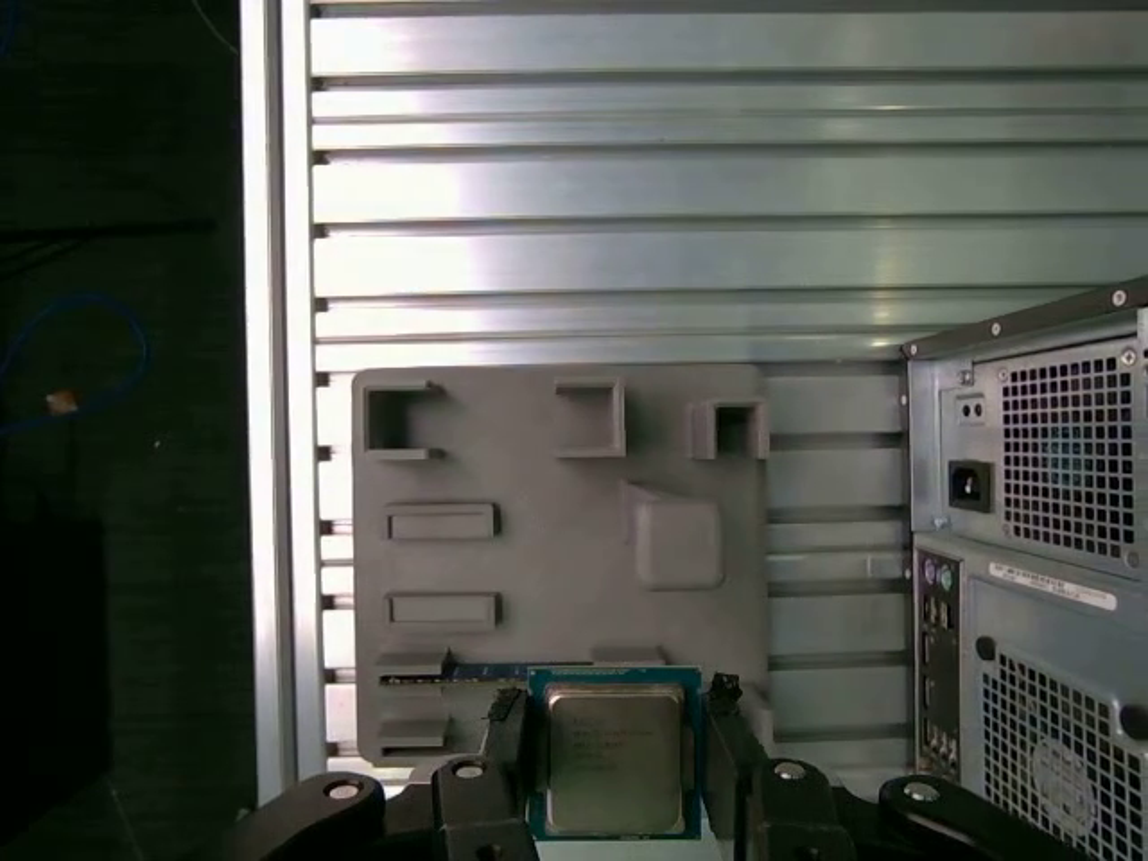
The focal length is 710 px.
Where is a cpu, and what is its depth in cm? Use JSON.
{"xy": [617, 761], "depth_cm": 14.0}
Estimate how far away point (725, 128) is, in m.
0.384
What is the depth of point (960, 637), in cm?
33.0
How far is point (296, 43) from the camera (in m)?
0.380
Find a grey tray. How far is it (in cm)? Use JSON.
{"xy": [537, 467], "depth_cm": 37.6}
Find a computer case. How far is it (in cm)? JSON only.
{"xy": [1041, 539], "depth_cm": 29.4}
